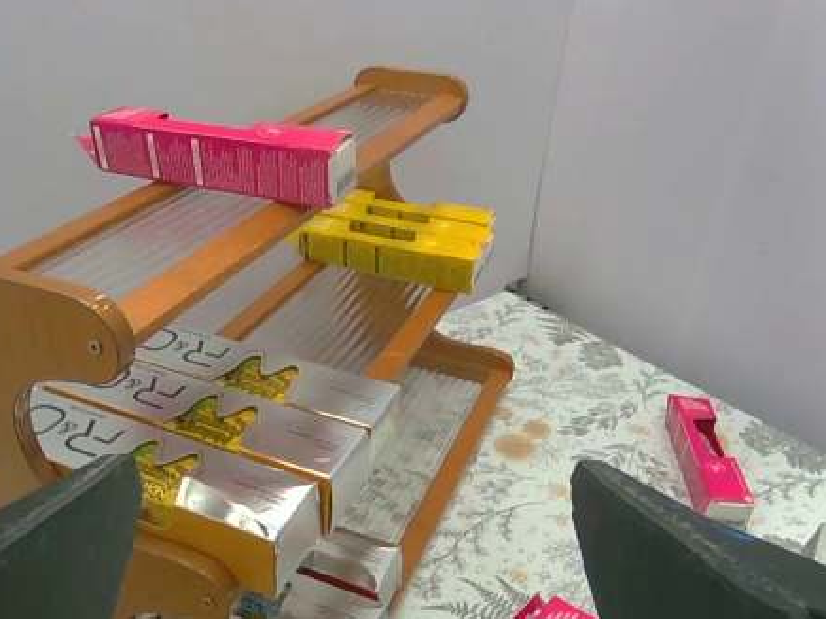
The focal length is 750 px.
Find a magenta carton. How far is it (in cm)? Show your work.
Position in the image: (302, 165)
Edge pixels: (213, 189), (220, 126)
Size in pixels = sqrt((220 - 213)^2 + (189 - 126)^2) = 63 px
Actual size: about 3.5 cm
Depth = focal length * actual size / size in pixels = 750 * 3.5 / 63 = 41.7 cm
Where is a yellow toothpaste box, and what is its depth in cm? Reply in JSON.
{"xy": [247, 512], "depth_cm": 34.8}
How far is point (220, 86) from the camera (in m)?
0.632
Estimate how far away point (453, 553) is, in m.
0.601
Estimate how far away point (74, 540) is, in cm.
11.8
